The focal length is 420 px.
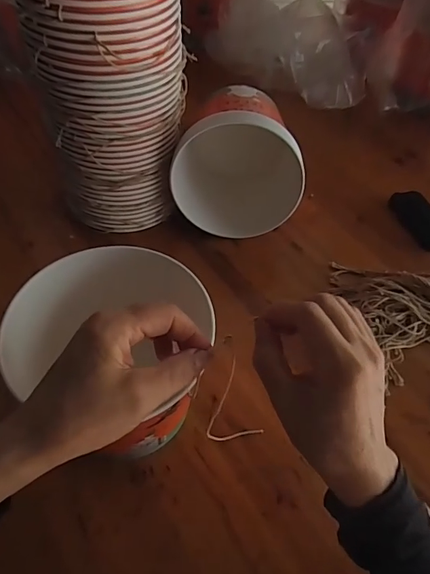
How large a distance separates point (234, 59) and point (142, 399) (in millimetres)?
783

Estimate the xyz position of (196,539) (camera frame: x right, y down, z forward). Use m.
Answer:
(-0.016, 0.214, 0.352)

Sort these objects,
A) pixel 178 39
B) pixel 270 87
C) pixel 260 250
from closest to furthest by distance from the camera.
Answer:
1. pixel 178 39
2. pixel 260 250
3. pixel 270 87

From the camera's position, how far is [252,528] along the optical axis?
14.10 inches

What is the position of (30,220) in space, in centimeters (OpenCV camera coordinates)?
(-25.8, -9.2, 57.9)

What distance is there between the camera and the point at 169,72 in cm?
45.2

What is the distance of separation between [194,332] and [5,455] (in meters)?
0.122

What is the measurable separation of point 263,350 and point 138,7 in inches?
13.72

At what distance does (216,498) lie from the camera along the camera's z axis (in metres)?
0.371

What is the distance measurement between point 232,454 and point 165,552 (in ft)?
0.323

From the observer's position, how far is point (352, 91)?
0.761 m

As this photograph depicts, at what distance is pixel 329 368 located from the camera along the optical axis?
0.236 meters

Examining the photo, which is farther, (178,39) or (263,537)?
(178,39)

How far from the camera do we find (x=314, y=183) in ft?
2.192

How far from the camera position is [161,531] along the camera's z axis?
1.171ft

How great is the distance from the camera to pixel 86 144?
1.524 ft

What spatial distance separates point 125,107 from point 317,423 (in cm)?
37.1

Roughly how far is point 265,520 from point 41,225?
459 mm

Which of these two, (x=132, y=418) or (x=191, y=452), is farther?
(x=191, y=452)

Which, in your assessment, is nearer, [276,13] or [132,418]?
[132,418]

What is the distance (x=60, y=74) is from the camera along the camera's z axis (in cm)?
41.6

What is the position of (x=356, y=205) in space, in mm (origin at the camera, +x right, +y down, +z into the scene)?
(218, -126, 641)

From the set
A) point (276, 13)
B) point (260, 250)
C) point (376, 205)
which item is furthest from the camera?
point (276, 13)
